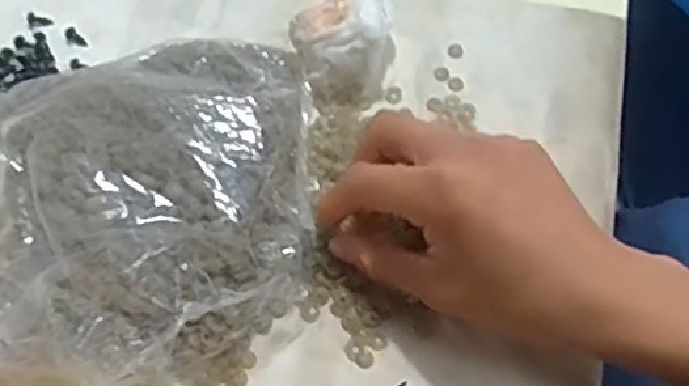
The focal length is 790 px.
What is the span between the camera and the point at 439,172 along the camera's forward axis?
12.53 inches

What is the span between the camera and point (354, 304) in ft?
1.260

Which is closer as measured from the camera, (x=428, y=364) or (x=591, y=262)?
(x=591, y=262)

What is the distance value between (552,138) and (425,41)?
9.2 cm

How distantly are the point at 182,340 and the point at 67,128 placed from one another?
12.3 centimetres

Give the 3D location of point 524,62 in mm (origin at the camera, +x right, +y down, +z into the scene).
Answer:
(101, -73, 449)

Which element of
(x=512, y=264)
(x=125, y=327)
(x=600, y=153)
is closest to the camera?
(x=512, y=264)

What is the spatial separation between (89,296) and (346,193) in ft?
0.417

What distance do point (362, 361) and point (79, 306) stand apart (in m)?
0.133

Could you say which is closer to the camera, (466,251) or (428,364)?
(466,251)

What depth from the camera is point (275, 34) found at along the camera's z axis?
0.453 meters

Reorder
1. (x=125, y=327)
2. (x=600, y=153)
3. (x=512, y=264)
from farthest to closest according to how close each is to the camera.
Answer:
(x=600, y=153) → (x=125, y=327) → (x=512, y=264)

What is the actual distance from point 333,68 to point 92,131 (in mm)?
130

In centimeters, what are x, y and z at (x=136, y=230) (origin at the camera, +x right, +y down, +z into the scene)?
(-9.8, 1.8, 37.2)

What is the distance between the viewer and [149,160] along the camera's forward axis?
0.388m

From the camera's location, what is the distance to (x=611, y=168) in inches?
16.67

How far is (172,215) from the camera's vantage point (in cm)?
37.6

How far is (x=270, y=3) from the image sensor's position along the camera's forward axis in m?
0.471

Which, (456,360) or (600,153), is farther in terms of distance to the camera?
(600,153)

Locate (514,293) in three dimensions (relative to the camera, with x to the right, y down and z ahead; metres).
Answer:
(0.069, 0.041, 0.323)

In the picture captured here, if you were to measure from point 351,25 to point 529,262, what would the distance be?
0.567 ft

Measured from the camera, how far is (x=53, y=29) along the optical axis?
1.556 feet

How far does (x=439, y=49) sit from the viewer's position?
456 mm
